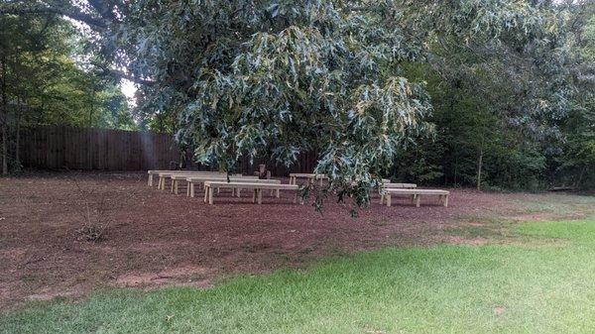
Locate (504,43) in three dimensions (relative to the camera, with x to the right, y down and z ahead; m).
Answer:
(4.63, -2.77, 10.92)

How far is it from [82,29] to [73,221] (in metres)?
7.69

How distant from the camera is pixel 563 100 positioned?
990 centimetres

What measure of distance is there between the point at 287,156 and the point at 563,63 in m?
9.66

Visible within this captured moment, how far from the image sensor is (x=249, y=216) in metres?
8.88

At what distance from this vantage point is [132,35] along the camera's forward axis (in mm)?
4590

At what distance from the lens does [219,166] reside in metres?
4.40

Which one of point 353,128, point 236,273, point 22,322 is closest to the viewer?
point 22,322

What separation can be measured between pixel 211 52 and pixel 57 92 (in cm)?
1404

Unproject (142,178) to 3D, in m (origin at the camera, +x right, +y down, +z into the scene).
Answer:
(-5.09, 0.39, 16.02)

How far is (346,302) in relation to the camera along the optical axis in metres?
4.26

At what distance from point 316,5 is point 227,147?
1.45 metres

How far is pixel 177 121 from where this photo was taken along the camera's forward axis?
4457 mm

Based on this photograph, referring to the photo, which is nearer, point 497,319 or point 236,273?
point 497,319

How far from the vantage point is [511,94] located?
1266 centimetres

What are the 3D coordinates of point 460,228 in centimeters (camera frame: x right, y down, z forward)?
(293, 110, 877)

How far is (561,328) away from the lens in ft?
12.5

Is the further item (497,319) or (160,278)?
(160,278)

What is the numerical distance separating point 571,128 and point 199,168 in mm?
15026

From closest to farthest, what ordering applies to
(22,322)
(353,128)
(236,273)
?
(22,322), (353,128), (236,273)

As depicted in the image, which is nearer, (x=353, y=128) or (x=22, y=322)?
(x=22, y=322)

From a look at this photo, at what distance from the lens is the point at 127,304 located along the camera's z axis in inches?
161

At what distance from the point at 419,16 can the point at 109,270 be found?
5.12 m
